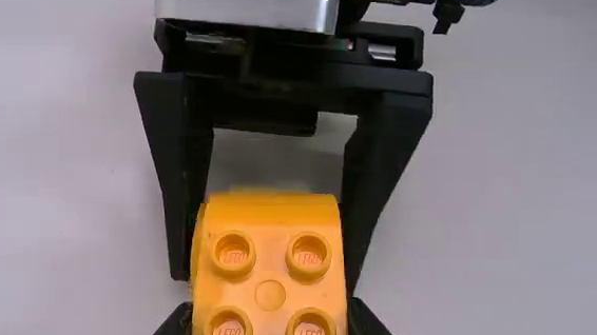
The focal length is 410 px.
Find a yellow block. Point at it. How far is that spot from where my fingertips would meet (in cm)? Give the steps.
Where the fingertips would meet: at (270, 322), depth: about 9.5 cm
Yellow block: at (270, 279), depth: about 8.8 cm
Forward = object depth - fingertip depth = 8.8 - 9.5 = -0.7 cm
Right of the fingertips: about 0.0 cm
Down from the fingertips: about -1.2 cm
Total distance = sqrt(forward^2 + right^2 + down^2) = sqrt((-0.7)^2 + 0.0^2 + (-1.2)^2) = 1.4 cm
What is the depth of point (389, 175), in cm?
14.7
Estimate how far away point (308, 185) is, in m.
0.21
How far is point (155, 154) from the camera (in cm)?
14.8
